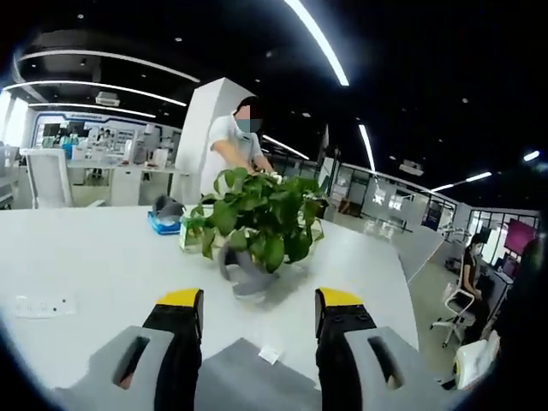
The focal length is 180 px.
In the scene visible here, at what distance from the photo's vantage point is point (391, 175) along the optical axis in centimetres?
497.6

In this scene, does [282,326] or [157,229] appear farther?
[157,229]

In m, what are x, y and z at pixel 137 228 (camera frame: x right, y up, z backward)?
(-0.468, -0.073, -0.541)

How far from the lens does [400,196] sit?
473.3 cm

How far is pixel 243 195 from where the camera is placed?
44.9 cm

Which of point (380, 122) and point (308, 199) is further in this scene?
point (380, 122)

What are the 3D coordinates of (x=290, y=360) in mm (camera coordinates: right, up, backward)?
(43, -260, -229)

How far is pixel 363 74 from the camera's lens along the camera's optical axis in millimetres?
1791

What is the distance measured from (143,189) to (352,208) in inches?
242.50

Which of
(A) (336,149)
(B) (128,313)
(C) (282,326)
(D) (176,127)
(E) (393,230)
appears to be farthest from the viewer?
(D) (176,127)

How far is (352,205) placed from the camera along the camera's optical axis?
19.235 ft

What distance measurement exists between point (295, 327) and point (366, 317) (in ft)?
1.053

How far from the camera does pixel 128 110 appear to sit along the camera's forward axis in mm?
4168

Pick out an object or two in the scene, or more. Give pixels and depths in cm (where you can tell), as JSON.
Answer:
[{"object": "potted plant", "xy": [252, 227], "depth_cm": 44.0}, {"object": "white tag", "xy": [270, 352], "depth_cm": 24.1}, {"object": "towel", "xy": [244, 382]}, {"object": "white power strip", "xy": [38, 305]}, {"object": "person", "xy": [229, 145], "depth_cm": 115.2}]

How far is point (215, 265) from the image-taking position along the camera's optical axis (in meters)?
0.483

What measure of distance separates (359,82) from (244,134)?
222.9cm

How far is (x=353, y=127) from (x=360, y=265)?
401.0cm

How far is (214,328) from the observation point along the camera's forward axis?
0.884ft
